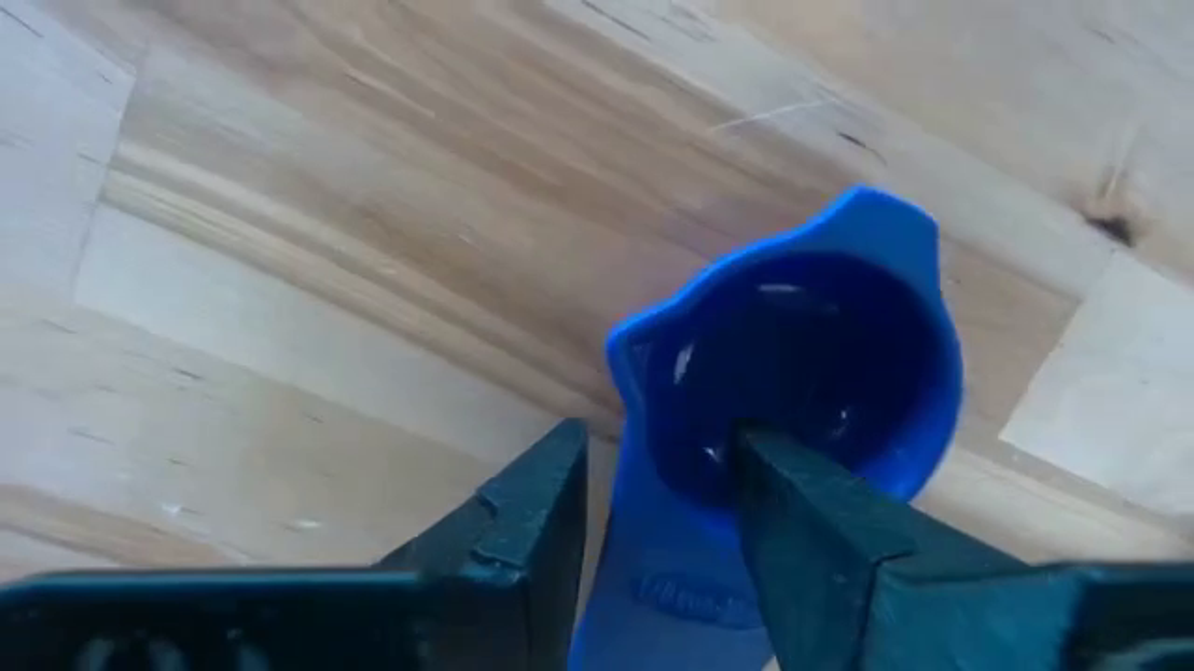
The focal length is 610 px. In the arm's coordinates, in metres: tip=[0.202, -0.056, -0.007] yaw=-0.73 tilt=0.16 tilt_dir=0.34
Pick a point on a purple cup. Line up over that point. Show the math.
Purple cup: pixel (803, 383)
Where the gripper would land: (665, 440)
Error right in the image ≈ 0.026 m
Error up in the image ≈ 0.010 m
Image right, in the arm's axes = (cos(yaw), sin(yaw)) = (cos(-0.73), sin(-0.73)) = (0.745, -0.667)
Image up, in the arm's axes = (-sin(yaw), cos(yaw)) = (0.667, 0.745)
Move = error right · image right + error up · image up = 0.026 · (0.745, -0.667) + 0.010 · (0.667, 0.745) = (0.026, -0.010) m
Target = tip + move = (0.202, -0.056) + (0.026, -0.010) = (0.228, -0.066) m
Length of the move = √(0.026² + (-0.010)²) = 0.028 m
Lined up before the move (within 0.02 m)? 0.028 ≥ 0.02, so no
